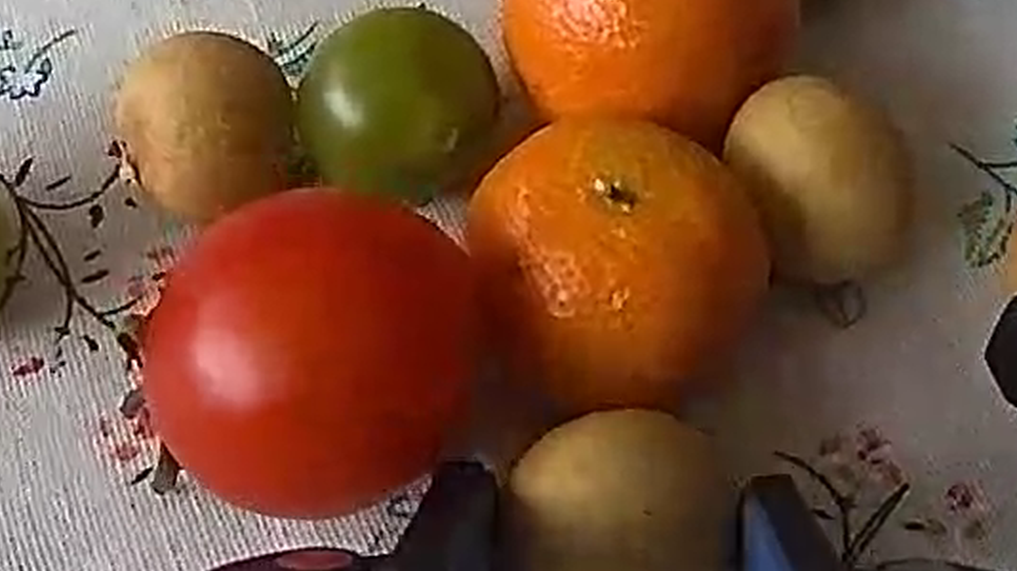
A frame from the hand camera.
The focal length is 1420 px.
**Question:** For a person standing where the camera is and facing the same way, which hand, left or right, is farther from the red tomato seen at 313,339?
A. right
B. left
**Answer:** A

**Question:** In the camera image, is it false that the tangerine seen at 619,254 isn't on the red tomato seen at 313,339's right?
A. yes
B. no
**Answer:** A

